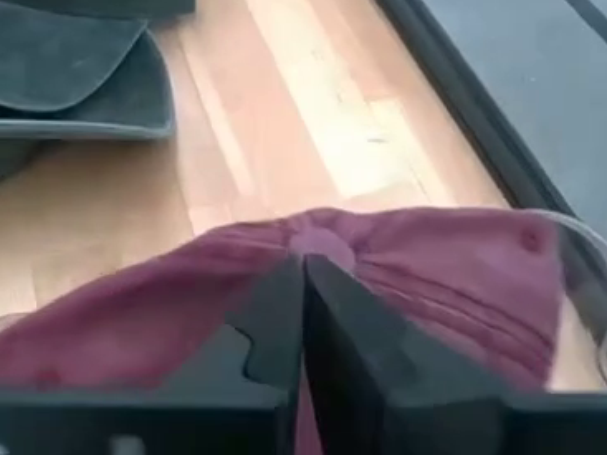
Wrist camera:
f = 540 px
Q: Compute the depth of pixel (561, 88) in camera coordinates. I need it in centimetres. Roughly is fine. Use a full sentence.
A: Measured from the camera, pixel (561, 88) is 160 centimeters away.
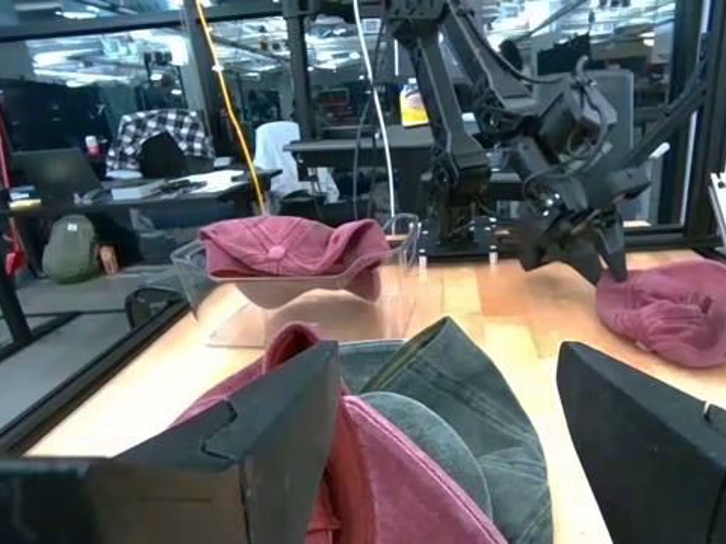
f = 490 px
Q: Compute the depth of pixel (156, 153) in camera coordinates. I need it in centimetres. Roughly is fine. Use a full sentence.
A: Measured from the camera, pixel (156, 153) is 363 centimeters away.
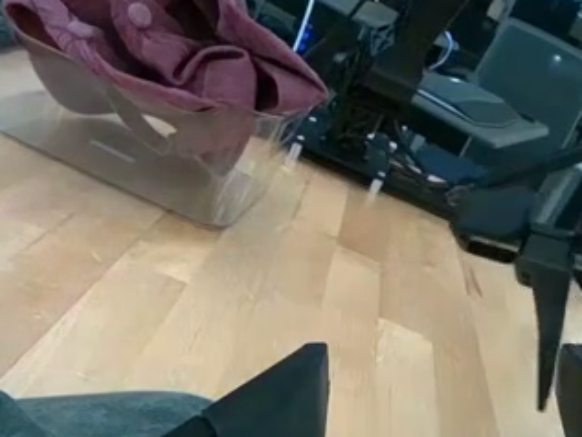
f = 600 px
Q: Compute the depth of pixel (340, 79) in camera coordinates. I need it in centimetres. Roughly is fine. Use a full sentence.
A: Measured from the camera, pixel (340, 79) is 75 centimeters away.
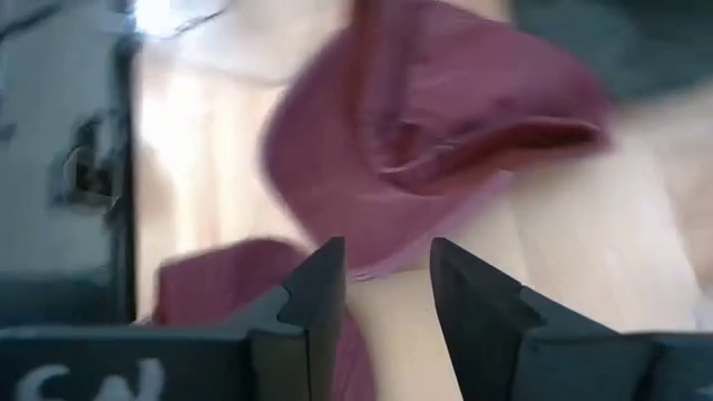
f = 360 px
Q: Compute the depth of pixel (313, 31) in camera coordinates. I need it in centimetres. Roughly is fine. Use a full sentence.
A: Measured from the camera, pixel (313, 31) is 33 centimeters away.
